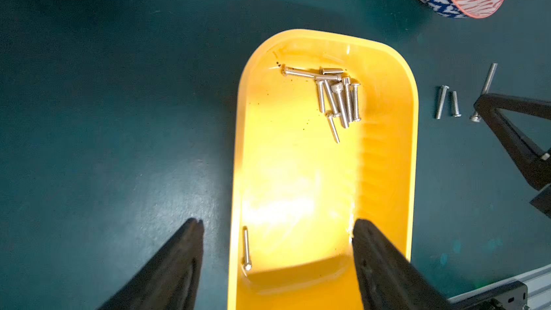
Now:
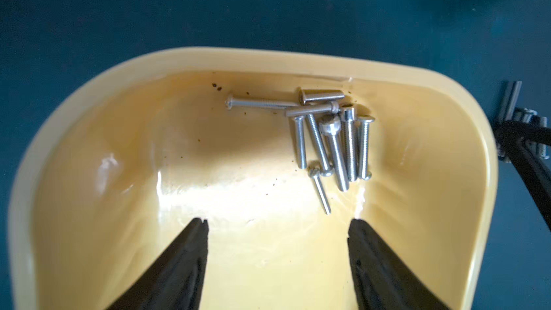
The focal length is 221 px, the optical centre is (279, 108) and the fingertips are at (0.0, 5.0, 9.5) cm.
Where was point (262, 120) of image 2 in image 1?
[300, 85]
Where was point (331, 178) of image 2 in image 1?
[339, 119]
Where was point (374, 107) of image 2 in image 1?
[359, 78]
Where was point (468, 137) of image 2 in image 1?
[406, 84]
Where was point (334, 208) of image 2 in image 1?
[341, 139]
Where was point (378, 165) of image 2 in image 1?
[363, 113]
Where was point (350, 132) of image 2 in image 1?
[347, 91]
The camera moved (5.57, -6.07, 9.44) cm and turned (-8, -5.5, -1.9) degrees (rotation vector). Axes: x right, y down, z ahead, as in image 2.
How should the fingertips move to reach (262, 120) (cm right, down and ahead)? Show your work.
Same point in image 1: (300, 85)
Lens distortion: small
Without the rotation = (300, 85) rotated by (8, 5.5, 1.9) degrees = (324, 54)
Disparity in y = 54 − 120 = -66 px
Pixels from centre = 54 − 108 = -54 px
Depth = (focal length × move down − pixels from centre × move ahead) ÷ disparity = (221 × (-6.07) − (-54) × 9.44) ÷ (-66) = (-1341.47 − (-509.76)) ÷ (-66) = -831.71 ÷ (-66) = 12.6 cm
Right of the camera = (x − centre x) × depth ÷ focal length = (262 − 279) × 12.6 ÷ 221 = -1.0 cm
Down from the camera = (y − centre y) × depth ÷ focal length = (120 − 108) × 12.6 ÷ 221 = 0.7 cm
From the fingertips = (right, down, depth) − fingertips = (-1.0, 0.7, 12.6) − (0.0, 5.0, 9.5) = (-1.0, -4.3, 3.1) cm
Between the fingers? no
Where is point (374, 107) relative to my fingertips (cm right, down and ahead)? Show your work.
Same point in image 1: (359, 78)
Lens distortion: small
Without the rotation = (359, 78) rotated by (8, 5.5, 1.9) degrees = (388, 47)
Disparity in y = 47 − 107 = -60 px
Pixels from centre = 47 − 108 = -61 px
Depth = (focal length × move down − pixels from centre × move ahead) ÷ disparity = (221 × (-6.07) − (-61) × 9.44) ÷ (-60) = (-1341.47 − (-575.84)) ÷ (-60) = -765.63 ÷ (-60) = 12.8 cm
Right of the camera = (x − centre x) × depth ÷ focal length = (374 − 279) × 12.8 ÷ 221 = 5.5 cm
Down from the camera = (y − centre y) × depth ÷ focal length = (107 − 108) × 12.8 ÷ 221 = -0.1 cm
From the fingertips = (right, down, depth) − fingertips = (5.5, -0.1, 12.8) − (0.0, 5.0, 9.5) = (5.5, -5.1, 3.3) cm
Between the fingers? no
